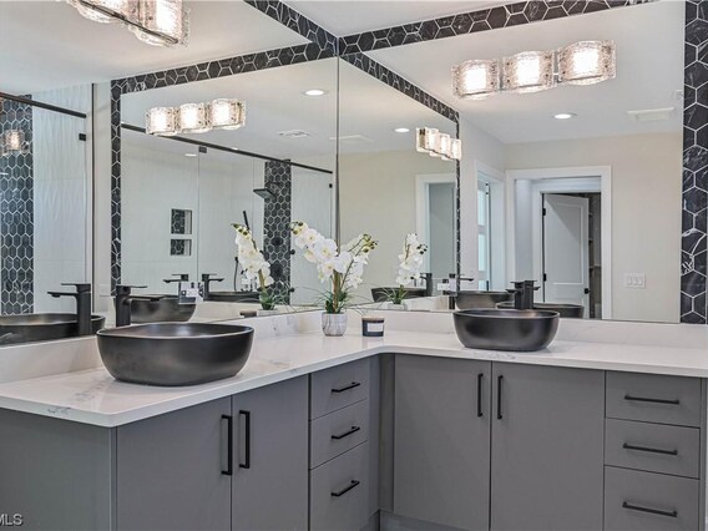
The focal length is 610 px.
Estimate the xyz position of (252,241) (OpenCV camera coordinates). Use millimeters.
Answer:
(-505, -121, 3022)

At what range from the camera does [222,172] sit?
9.26 ft

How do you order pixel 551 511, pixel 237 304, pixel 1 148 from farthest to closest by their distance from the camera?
pixel 237 304 > pixel 551 511 > pixel 1 148

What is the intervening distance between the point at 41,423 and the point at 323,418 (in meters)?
1.05

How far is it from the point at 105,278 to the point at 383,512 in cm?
166

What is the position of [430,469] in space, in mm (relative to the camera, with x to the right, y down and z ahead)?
(334, 889, 2673)

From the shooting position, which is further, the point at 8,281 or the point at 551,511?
the point at 551,511

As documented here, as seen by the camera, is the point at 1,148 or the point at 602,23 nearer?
the point at 1,148

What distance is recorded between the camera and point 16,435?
5.42 ft

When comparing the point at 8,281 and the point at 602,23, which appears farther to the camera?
the point at 602,23

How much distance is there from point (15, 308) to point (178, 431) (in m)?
0.66

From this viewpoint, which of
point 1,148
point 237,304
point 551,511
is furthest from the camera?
point 237,304

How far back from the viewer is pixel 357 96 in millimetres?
3627

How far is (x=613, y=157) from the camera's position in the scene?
9.81 feet

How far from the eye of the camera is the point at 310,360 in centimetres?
232

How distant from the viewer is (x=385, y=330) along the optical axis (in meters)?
3.42

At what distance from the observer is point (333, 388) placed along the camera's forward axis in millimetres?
2432

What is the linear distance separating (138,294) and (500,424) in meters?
1.55

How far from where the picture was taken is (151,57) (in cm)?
239

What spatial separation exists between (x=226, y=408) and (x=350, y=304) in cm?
180

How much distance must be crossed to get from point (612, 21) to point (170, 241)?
7.47 feet

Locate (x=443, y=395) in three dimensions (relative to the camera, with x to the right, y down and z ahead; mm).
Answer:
(384, 563, 2647)

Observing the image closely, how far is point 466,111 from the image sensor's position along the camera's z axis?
329 centimetres
